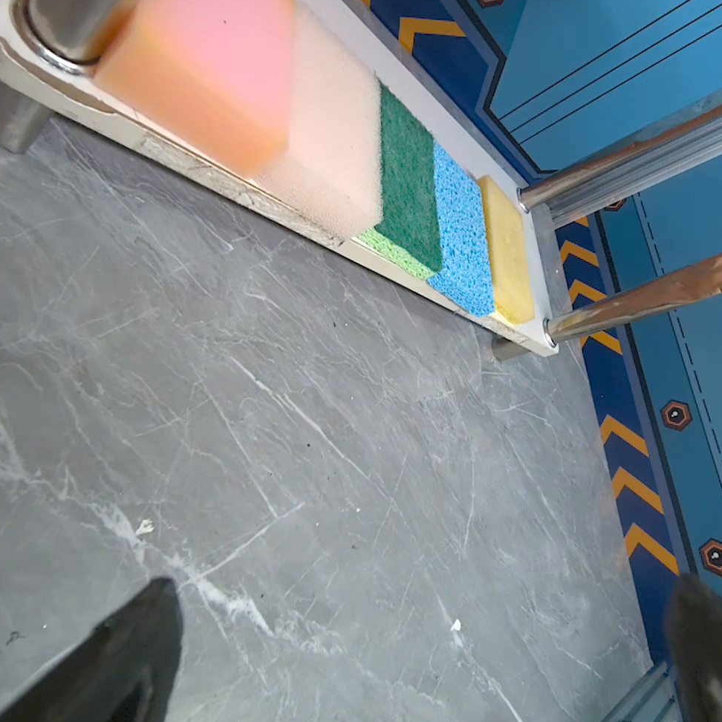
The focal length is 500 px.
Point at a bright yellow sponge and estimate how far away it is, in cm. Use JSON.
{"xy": [501, 215], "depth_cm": 46.0}
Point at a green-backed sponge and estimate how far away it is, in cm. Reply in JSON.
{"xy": [402, 237], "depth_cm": 30.9}
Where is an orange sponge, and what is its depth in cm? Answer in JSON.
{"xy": [194, 63], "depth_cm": 19.8}
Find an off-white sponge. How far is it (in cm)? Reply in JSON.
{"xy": [323, 177], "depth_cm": 25.3}
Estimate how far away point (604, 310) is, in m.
0.499
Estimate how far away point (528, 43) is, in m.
0.685
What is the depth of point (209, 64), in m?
0.204
